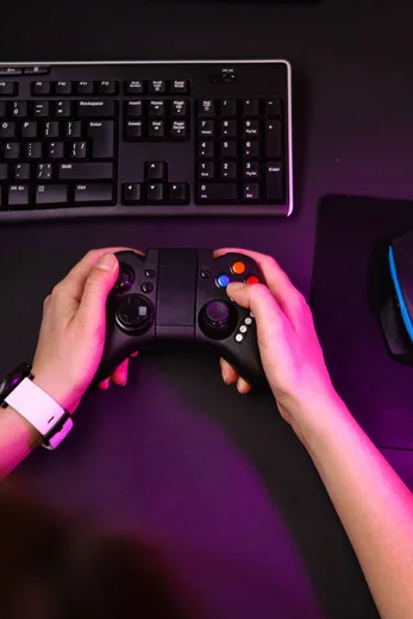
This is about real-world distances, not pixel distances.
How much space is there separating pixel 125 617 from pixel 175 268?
1.12 ft

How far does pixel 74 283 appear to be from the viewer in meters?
0.64

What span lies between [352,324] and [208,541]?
10.9 inches

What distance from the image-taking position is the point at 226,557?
60 centimetres

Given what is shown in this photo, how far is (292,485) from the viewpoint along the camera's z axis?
0.62 m

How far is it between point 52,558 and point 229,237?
1.27 feet

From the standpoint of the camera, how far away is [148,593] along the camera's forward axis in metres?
0.59

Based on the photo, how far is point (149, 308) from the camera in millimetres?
621

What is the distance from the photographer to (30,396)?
0.61 m

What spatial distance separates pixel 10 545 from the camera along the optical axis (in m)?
0.44

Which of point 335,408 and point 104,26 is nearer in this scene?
point 335,408

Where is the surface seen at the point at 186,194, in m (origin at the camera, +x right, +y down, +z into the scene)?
(-0.02, -0.13, 0.68)

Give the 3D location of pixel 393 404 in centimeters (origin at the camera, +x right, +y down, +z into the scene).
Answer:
(20, 10, 64)

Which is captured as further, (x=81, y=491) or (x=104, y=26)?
(x=104, y=26)

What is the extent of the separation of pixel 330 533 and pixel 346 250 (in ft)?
1.01

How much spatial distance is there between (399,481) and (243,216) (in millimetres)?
328

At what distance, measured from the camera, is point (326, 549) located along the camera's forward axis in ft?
1.97

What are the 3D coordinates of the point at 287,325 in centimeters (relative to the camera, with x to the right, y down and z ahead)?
(8, 2, 60)

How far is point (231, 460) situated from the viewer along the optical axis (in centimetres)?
63

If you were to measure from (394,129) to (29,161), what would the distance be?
1.42 feet

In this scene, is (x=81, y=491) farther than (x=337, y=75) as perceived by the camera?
No
